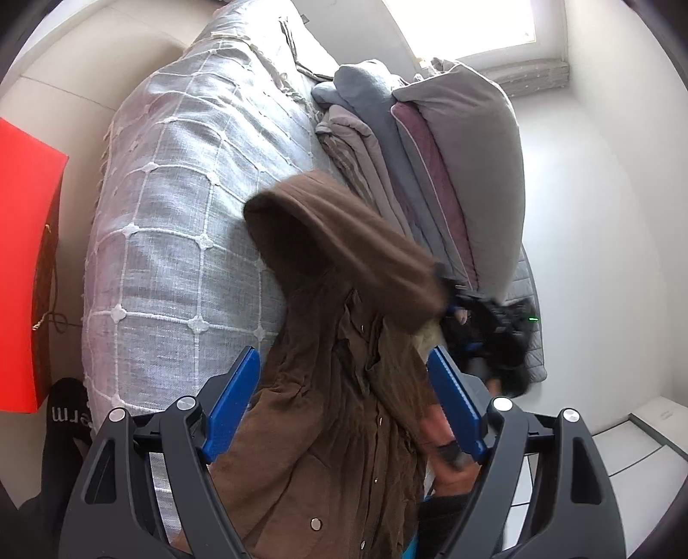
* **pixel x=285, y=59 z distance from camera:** 49.1 centimeters.
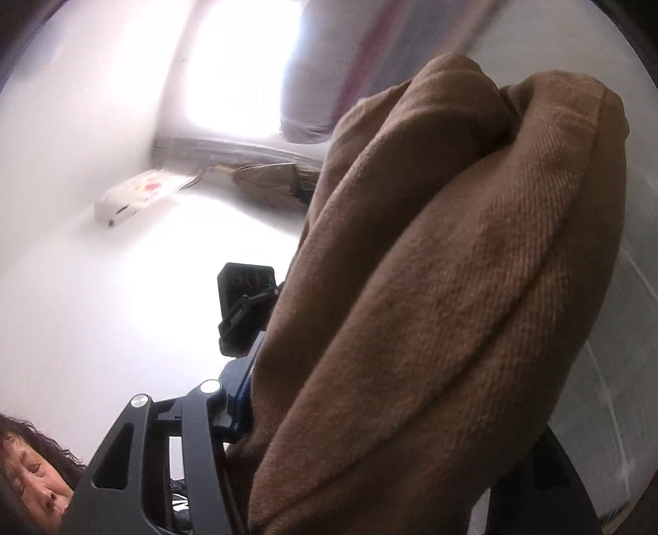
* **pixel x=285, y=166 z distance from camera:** 212.8 centimeters.
